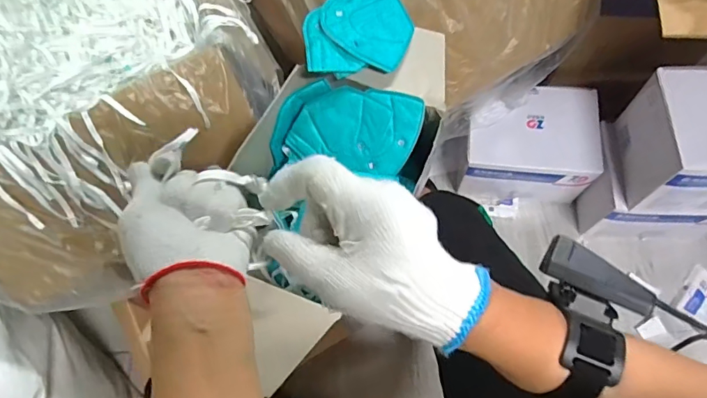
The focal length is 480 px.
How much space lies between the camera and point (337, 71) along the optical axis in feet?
1.895

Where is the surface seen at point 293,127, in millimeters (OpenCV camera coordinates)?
(-79, -94, 629)

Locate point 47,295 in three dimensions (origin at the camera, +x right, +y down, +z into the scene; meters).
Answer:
(-0.400, 0.127, 0.643)

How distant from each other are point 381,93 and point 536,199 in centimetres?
64.2

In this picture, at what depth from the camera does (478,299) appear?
0.292 metres

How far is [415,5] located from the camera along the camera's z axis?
2.086ft

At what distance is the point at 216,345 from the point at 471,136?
2.581ft

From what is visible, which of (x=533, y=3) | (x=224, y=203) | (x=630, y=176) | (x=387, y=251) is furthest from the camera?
(x=630, y=176)

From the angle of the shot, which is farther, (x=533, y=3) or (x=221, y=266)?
(x=533, y=3)

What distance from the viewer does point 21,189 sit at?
58.6 cm

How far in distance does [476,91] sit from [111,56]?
20.52 inches

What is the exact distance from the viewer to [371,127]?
586 mm

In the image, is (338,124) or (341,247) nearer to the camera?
(341,247)

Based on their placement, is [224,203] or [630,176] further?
[630,176]

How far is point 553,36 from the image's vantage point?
771mm

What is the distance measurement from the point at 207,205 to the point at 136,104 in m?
0.341

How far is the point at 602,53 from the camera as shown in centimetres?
93.9

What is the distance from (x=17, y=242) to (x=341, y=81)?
450 mm

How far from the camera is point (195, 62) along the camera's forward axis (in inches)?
23.98

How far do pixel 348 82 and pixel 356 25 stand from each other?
0.070 m

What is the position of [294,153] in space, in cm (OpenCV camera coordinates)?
(-7.8, -6.1, 63.9)

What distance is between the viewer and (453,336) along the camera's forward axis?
11.38 inches

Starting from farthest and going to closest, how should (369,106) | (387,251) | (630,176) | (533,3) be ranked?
(630,176)
(533,3)
(369,106)
(387,251)
